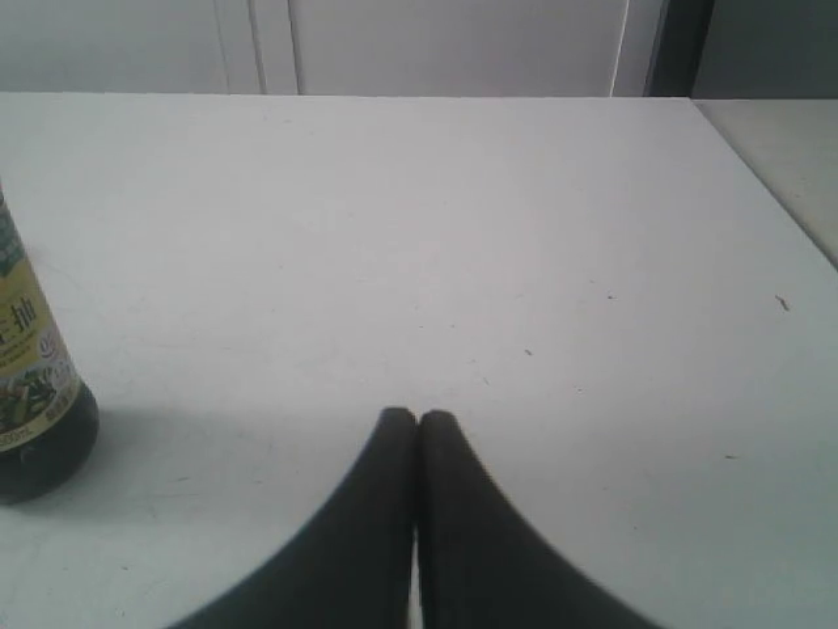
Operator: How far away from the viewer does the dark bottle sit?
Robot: About 276mm
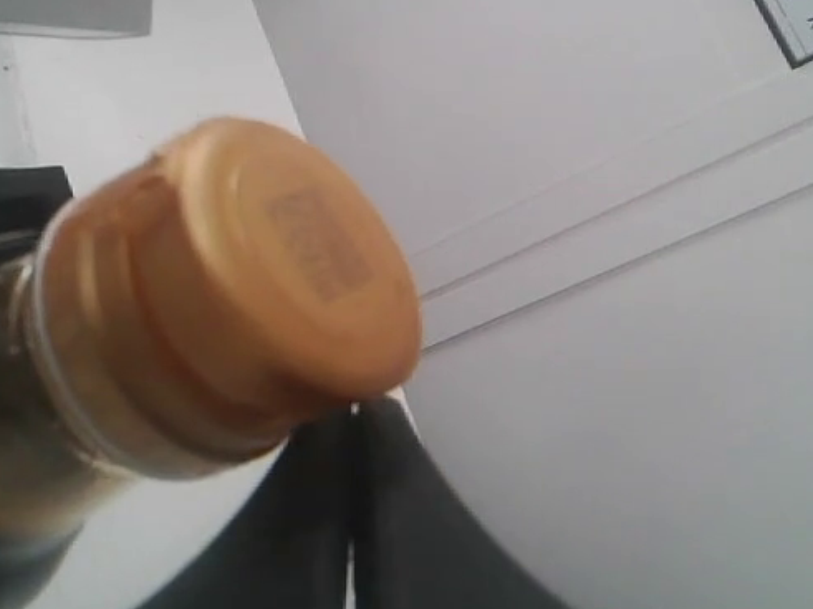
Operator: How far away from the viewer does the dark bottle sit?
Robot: About 92mm
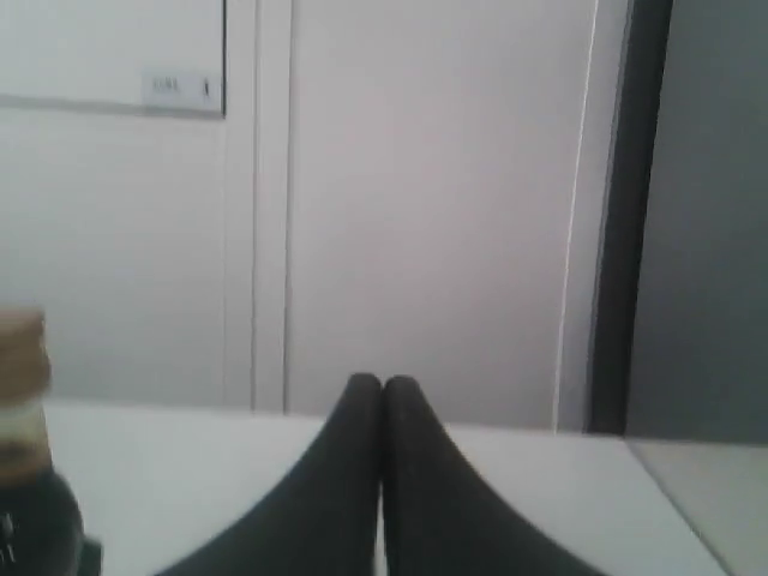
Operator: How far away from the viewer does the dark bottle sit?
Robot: About 250mm
